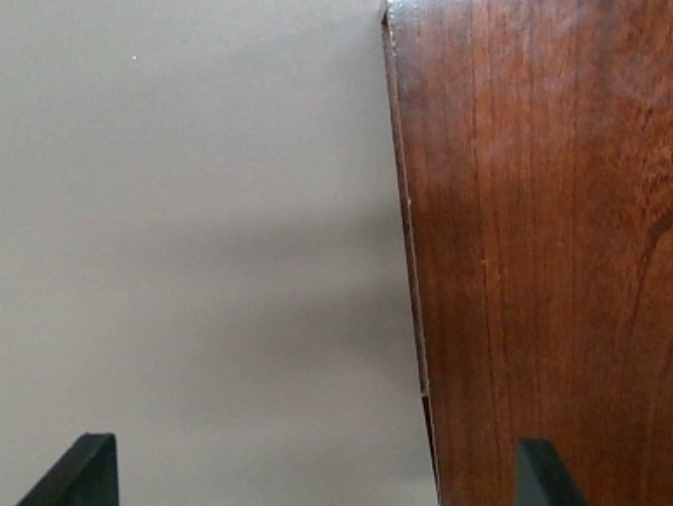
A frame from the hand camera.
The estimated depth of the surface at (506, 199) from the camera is 35.7 centimeters.
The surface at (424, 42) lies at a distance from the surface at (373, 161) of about 23.0 centimeters.
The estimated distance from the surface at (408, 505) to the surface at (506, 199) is 39.7 centimeters.
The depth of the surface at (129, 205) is 58.1 centimeters.
